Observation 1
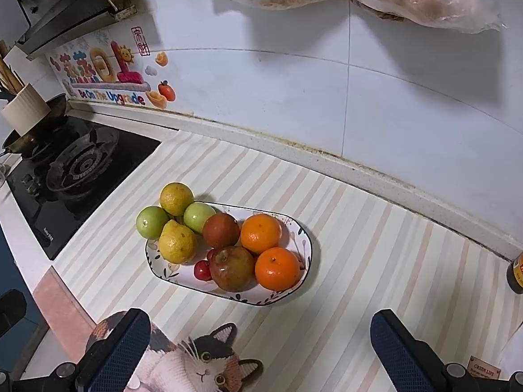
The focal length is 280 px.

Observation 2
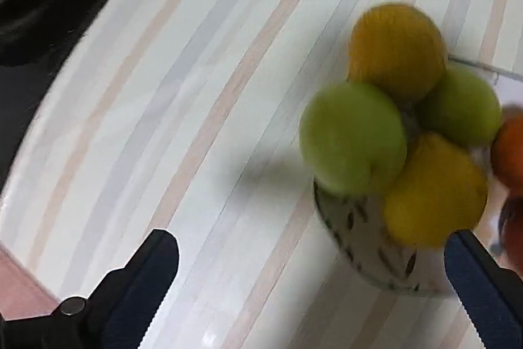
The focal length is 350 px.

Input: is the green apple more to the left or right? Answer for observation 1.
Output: Left
